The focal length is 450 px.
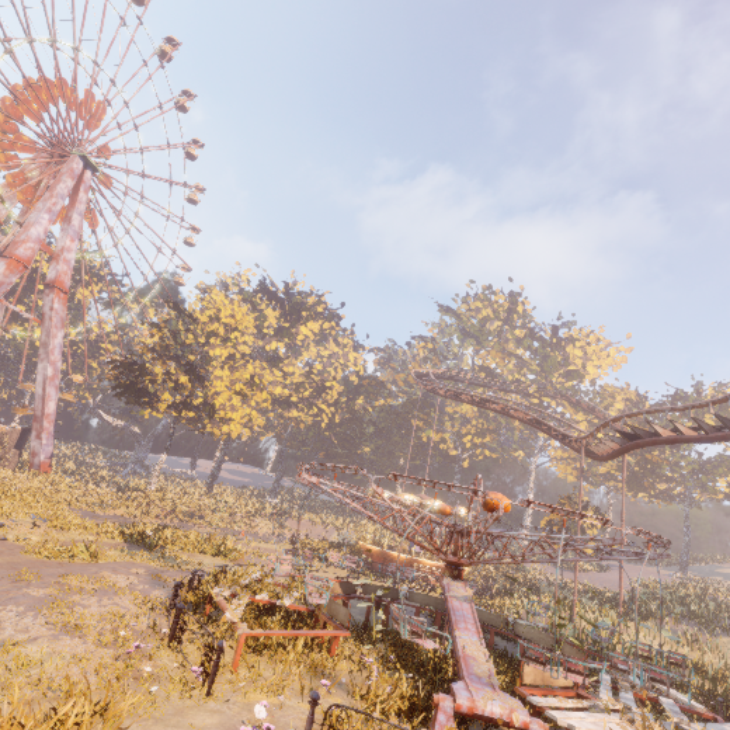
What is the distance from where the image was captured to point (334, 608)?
35.3 ft

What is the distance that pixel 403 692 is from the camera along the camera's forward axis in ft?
26.7

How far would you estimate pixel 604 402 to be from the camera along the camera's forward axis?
208 ft

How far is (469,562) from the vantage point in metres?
12.2

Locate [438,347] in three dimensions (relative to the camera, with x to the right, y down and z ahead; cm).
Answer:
(1290, -310, 7853)

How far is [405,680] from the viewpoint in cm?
919

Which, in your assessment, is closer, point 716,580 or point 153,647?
point 153,647

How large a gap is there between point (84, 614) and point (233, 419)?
109ft

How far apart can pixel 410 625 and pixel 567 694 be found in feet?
13.4

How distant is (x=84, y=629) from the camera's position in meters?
8.44

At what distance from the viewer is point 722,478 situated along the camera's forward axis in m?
47.2

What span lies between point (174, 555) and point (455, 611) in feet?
41.6

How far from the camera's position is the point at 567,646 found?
1223cm

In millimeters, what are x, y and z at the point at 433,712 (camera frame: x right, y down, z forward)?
(1171, 5966, 7842)

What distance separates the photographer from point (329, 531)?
1940 inches

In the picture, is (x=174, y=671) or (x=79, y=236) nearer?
(x=174, y=671)

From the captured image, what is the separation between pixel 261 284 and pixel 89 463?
41493 mm

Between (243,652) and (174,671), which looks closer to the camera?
(174,671)

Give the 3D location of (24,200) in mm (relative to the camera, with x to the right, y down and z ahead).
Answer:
(-28976, -14056, 37814)

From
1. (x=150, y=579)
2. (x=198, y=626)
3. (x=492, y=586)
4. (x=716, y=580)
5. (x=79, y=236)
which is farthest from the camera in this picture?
(x=716, y=580)

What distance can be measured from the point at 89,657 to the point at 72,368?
217ft

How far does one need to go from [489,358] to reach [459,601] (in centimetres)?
6795

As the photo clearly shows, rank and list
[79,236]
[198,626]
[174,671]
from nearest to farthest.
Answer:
[174,671] → [198,626] → [79,236]
